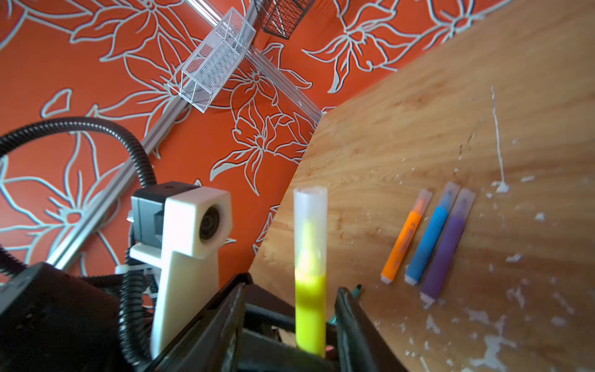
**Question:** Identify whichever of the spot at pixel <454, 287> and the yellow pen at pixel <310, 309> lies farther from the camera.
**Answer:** That's the spot at pixel <454, 287>.

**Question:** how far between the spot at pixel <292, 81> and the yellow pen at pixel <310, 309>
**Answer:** The distance is about 822 millimeters.

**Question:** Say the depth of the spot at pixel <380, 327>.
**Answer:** Its depth is about 260 millimeters.

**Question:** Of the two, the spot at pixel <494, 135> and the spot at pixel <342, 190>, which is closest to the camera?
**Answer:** It's the spot at pixel <494, 135>.

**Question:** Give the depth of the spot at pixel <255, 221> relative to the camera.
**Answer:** Looks like 721 millimeters.

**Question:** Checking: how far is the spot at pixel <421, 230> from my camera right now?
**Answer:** Roughly 282 millimeters.

